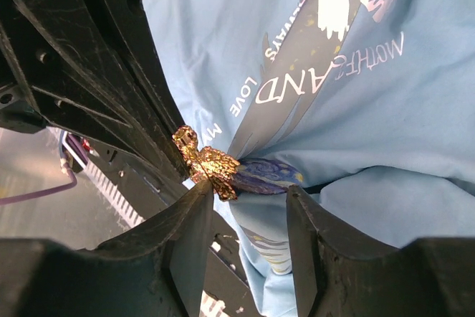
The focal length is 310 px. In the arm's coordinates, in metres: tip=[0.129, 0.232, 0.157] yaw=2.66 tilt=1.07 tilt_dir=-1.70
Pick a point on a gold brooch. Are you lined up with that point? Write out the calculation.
Gold brooch: pixel (212, 165)
Where the gripper would land if lowered vertically: (252, 190)
Error right in the picture: about -0.013 m
Error up in the picture: about 0.011 m
Picture right, in the arm's axes = (cos(yaw), sin(yaw)) = (cos(2.66), sin(2.66)) = (-0.886, 0.463)
Picture up, in the arm's axes = (-sin(yaw), cos(yaw)) = (-0.463, -0.886)
Move = error right * picture right + error up * picture up = -0.013 * (-0.886, 0.463) + 0.011 * (-0.463, -0.886) = (0.006, -0.016) m
Target = tip + move = (0.129, 0.232) + (0.006, -0.016) = (0.135, 0.216) m
Distance to move = sqrt(0.006^2 + (-0.016)^2) = 0.017 m
Lined up (within 0.02 m)? 0.017 < 0.02, so yes
